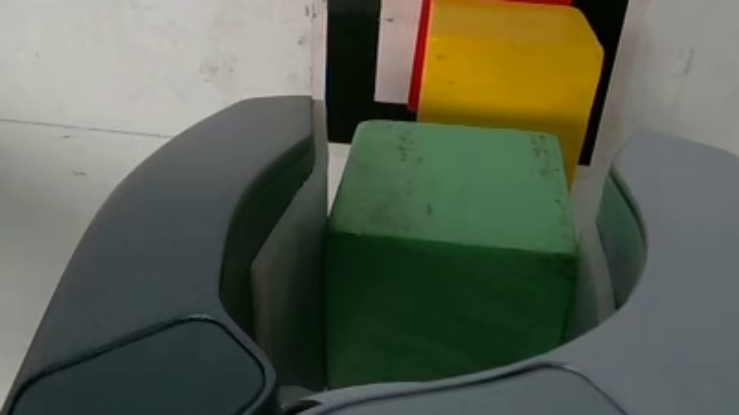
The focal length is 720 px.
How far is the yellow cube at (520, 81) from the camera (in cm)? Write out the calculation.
Actual size ≈ 3.8 cm
Opposite edges: (425, 57), (593, 100)
Apparent size = √((593 - 425)² + (100 - 57)²) = 173 px
Depth = focal length · actual size / apparent size = 720 · 3.8 / 173 = 15.8 cm
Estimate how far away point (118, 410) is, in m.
0.069
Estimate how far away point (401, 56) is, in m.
0.250
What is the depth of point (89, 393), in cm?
7.0
